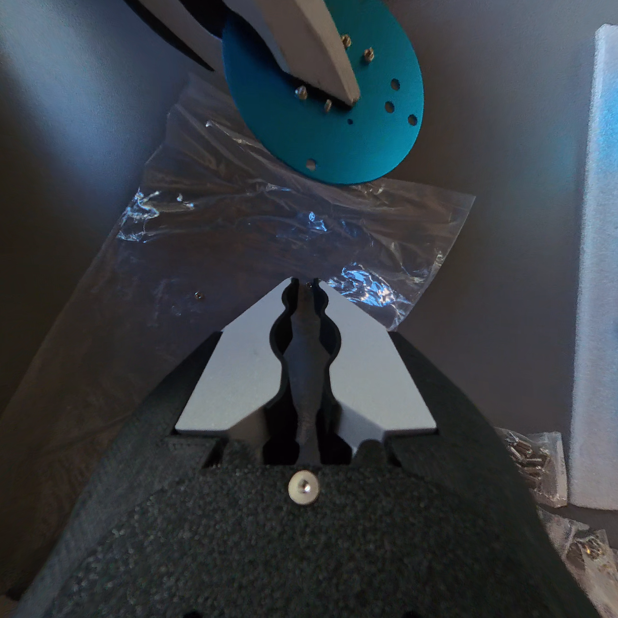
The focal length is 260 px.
Give me the range from the camera to the spot at pixel x=50, y=5. Measure in centimetres. Digits only.
=> 15.2
What is the direct line distance between the spot at pixel x=50, y=5 and the spot at pixel x=538, y=419? Measure in centimetres. Digits only.
=> 38.2
Estimate, in the real 3D scene, the distance from the spot at pixel x=358, y=85 to the spot at pixel x=252, y=417. Measure in centimetres. Digits only.
=> 12.5
What depth would a depth sensor at the camera report for the spot at pixel x=252, y=417? Measure in centimetres. Digits only.
=> 6.7
